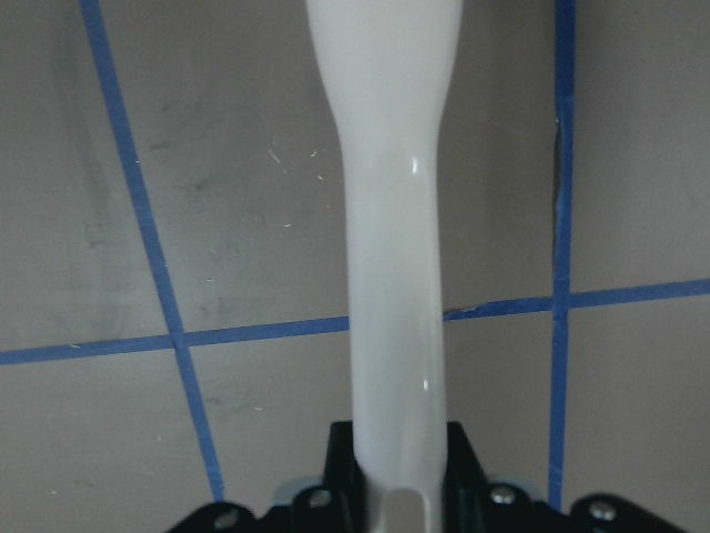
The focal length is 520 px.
- is the spot at pixel (261, 376) behind the spot at pixel (42, 110) depth-wise
- Yes.
